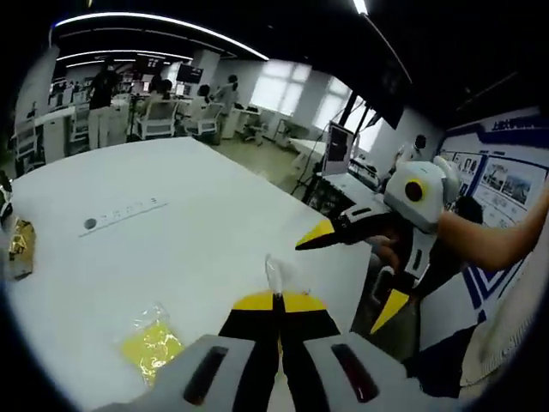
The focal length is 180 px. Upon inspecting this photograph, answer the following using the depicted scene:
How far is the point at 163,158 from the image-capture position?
2.226ft

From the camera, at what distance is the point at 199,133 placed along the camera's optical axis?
259.5 centimetres

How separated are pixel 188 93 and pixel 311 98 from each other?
3.095 metres

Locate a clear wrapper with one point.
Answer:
[152,343]

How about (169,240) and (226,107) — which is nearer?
(169,240)

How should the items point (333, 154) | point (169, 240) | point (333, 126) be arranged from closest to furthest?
point (169, 240) < point (333, 126) < point (333, 154)

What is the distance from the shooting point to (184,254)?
35.1 centimetres

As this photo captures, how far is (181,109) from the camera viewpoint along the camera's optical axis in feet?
8.891

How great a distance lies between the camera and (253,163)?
3.230 metres

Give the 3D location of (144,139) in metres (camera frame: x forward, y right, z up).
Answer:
(1.796, -1.755, 0.878)

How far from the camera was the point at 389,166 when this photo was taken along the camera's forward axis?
369.7 cm

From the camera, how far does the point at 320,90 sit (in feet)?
13.194

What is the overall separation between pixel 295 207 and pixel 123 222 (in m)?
0.584

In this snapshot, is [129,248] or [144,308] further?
[129,248]

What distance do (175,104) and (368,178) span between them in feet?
8.549

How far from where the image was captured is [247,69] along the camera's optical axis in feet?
15.155

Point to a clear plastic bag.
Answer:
(274, 276)

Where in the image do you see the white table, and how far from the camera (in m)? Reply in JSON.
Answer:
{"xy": [189, 249], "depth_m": 0.368}

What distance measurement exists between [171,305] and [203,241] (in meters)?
0.181

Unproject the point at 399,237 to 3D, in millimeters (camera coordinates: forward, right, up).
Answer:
(200, 161, -41)
